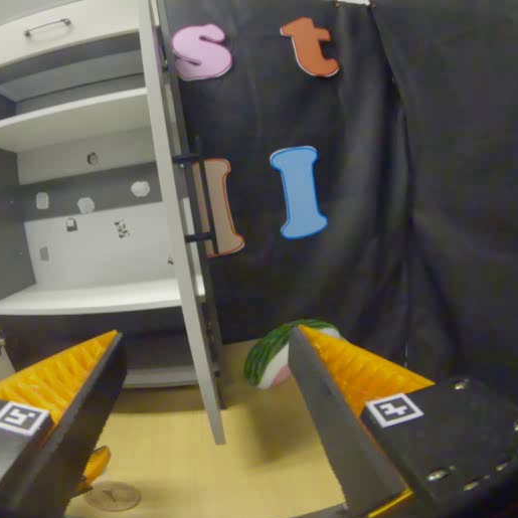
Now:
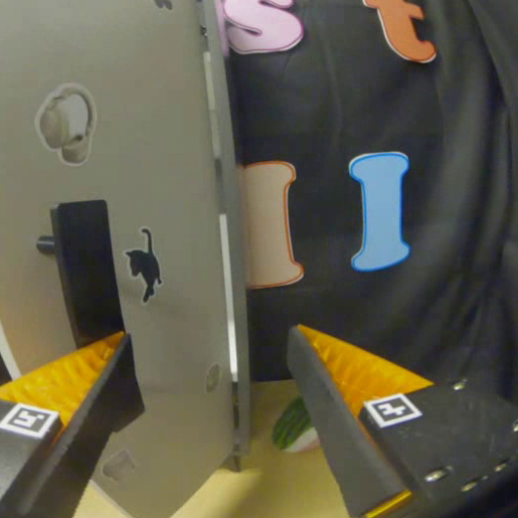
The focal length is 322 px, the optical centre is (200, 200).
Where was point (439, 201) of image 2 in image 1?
[346, 181]
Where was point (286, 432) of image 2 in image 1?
[254, 366]
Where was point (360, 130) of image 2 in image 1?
[278, 131]
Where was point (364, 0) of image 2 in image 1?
[281, 30]
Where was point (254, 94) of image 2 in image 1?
[198, 109]
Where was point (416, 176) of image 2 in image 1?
[326, 163]
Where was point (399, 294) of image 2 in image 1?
[325, 256]
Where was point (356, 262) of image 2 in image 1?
[284, 231]
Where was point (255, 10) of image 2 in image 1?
[196, 45]
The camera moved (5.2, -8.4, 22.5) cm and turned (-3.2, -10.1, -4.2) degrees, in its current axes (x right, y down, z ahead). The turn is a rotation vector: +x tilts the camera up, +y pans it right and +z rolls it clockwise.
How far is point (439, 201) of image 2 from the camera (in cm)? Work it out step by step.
Same point in image 1: (346, 181)
Lens distortion: too large to triangulate
Depth ≈ 63.5 cm
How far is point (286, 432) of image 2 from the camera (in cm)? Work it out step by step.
Same point in image 1: (254, 366)
Lens distortion: too large to triangulate
Depth ≈ 49.0 cm
